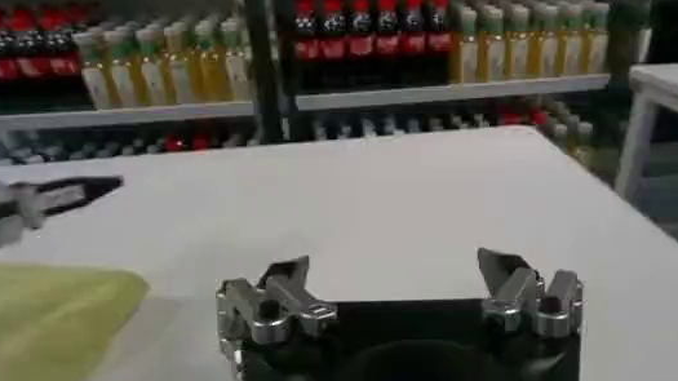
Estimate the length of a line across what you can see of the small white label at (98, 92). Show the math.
Physical size ≈ 10.2 cm
Edges: (90, 68), (103, 107)
Size in the image = √((103 − 90)² + (107 − 68)²) = 41 px
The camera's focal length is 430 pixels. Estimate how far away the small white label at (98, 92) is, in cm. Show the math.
Depth = focal length × physical size / size in the image = 430 × 10.2 / 41 = 107.0 cm
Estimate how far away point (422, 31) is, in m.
1.144
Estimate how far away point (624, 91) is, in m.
1.180
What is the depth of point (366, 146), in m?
0.675
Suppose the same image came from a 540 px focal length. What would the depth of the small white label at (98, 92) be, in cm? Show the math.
Depth = focal length × physical size / size in the image = 540 × 10.2 / 41 = 134.3 cm
